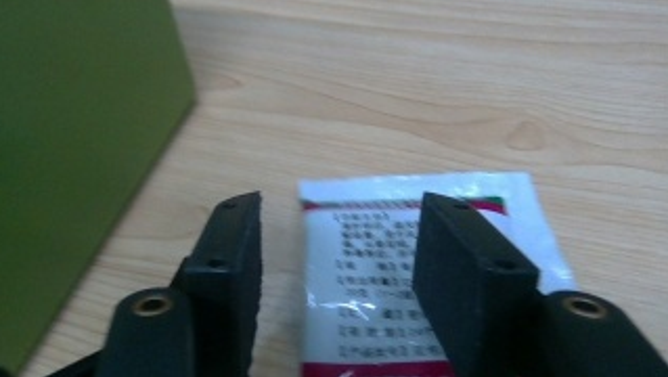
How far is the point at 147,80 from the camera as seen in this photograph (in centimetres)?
14.0

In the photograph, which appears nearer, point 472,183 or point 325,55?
point 472,183

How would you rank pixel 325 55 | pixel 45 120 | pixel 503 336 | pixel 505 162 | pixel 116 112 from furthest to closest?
pixel 325 55 > pixel 505 162 > pixel 116 112 > pixel 45 120 > pixel 503 336

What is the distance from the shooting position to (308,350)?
10.2 centimetres

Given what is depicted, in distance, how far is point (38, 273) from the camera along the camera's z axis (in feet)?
0.354

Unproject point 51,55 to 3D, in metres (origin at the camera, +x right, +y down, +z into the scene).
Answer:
(-0.066, -0.031, 0.102)

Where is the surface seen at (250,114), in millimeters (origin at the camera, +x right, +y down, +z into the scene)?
(-31, -27, 168)

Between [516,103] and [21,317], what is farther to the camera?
[516,103]

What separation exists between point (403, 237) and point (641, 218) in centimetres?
7.1

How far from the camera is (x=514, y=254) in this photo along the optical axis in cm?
7.5

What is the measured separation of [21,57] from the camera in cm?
9.5

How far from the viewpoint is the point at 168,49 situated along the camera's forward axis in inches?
5.84

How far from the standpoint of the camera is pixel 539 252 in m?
0.126

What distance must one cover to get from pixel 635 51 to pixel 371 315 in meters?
0.157

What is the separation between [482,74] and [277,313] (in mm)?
121

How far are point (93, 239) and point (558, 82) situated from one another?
16.9 centimetres

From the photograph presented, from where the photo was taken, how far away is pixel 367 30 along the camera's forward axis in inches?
7.92

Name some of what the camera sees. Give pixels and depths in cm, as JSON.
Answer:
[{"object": "bench", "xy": [648, 95], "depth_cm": 17.1}, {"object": "white sachet", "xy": [371, 298], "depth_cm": 11.1}]
